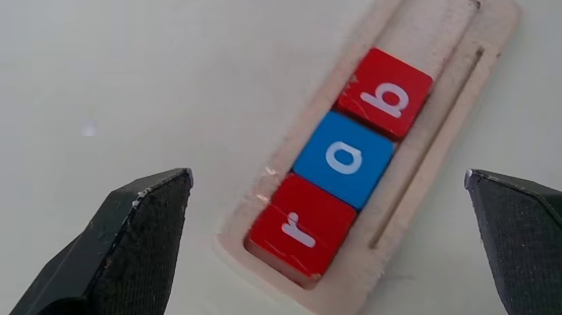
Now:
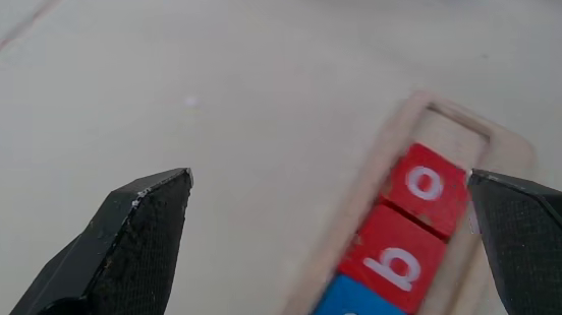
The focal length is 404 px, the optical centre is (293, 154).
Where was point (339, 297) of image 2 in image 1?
[329, 129]
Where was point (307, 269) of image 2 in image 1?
[304, 111]
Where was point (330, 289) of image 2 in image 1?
[322, 123]
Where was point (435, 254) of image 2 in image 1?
[416, 98]
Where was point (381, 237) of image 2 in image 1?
[368, 83]
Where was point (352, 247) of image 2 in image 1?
[343, 91]
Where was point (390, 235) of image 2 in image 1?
[377, 81]
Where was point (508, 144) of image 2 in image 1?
[497, 9]
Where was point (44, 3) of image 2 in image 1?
out of view
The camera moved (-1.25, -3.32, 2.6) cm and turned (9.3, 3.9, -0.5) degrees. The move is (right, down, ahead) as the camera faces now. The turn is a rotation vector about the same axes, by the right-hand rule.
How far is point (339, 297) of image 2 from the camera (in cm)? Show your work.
In image 1: (329, 129)
Lens distortion: small
Corrected for the turn = (329, 129) rotated by (-9.3, -3.9, 0.5) degrees = (301, 195)
Parallax in y = 195 - 297 = -102 px
Pixels from centre = 195 - 154 = 41 px
Depth = (focal length * move down - pixels from centre * move ahead) / parallax = (404 * (-3.32) - 41 * 2.6) / (-102) = (-1341.28 - 106.6) / (-102) = -1447.88 / (-102) = 14.2 cm
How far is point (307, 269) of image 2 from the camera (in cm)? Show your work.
In image 1: (304, 111)
Lens distortion: small
Corrected for the turn = (304, 111) rotated by (-9.3, -3.9, 0.5) degrees = (277, 177)
Parallax in y = 177 - 269 = -92 px
Pixels from centre = 177 - 154 = 23 px
Depth = (focal length * move down - pixels from centre * move ahead) / parallax = (404 * (-3.32) - 23 * 2.6) / (-92) = (-1341.28 - 59.8) / (-92) = -1401.08 / (-92) = 15.2 cm
